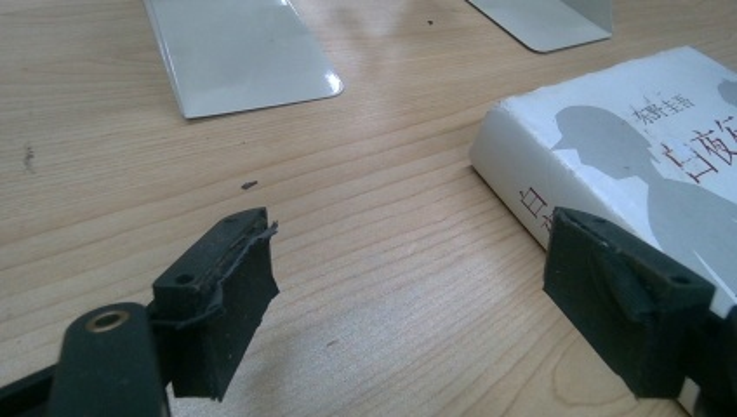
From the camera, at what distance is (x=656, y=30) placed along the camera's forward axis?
0.32m

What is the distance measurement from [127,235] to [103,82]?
9.6cm

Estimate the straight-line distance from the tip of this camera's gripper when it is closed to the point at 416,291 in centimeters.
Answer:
4.1

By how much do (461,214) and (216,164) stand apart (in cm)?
11.2

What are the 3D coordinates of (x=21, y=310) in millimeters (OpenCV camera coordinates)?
(-112, 33, 121)

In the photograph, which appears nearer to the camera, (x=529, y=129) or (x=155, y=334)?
(x=155, y=334)

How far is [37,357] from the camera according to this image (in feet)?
0.38

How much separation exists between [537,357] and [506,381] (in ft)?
0.05

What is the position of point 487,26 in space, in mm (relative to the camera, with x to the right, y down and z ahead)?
(87, -134, 276)

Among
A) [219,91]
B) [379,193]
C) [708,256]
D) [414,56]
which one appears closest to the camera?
[708,256]

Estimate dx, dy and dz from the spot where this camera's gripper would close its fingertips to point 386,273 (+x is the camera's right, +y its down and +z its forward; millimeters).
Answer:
(-3, 18, 35)

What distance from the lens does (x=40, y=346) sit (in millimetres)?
116

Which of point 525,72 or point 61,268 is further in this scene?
point 525,72

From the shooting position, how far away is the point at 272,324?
0.427ft

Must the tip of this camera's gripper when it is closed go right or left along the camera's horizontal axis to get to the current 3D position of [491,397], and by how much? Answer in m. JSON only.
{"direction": "right", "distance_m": 0.032}

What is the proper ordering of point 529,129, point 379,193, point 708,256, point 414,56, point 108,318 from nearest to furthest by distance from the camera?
1. point 108,318
2. point 708,256
3. point 529,129
4. point 379,193
5. point 414,56

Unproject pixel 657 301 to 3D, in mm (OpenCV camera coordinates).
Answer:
(48, 15, 62)

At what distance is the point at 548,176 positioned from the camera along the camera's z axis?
0.477ft

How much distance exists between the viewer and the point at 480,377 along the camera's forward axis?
0.13 metres

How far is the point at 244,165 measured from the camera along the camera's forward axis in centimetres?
16.9

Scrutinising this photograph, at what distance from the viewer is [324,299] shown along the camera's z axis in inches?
5.44

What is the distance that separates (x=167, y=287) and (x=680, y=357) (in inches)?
3.43

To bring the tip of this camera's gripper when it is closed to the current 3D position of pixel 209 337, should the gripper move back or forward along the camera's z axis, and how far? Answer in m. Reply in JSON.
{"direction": "back", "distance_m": 0.048}

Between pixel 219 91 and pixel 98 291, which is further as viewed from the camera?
pixel 219 91

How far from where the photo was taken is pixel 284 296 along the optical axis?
0.14 m

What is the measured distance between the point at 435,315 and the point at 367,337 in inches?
1.07

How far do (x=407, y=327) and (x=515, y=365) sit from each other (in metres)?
0.04
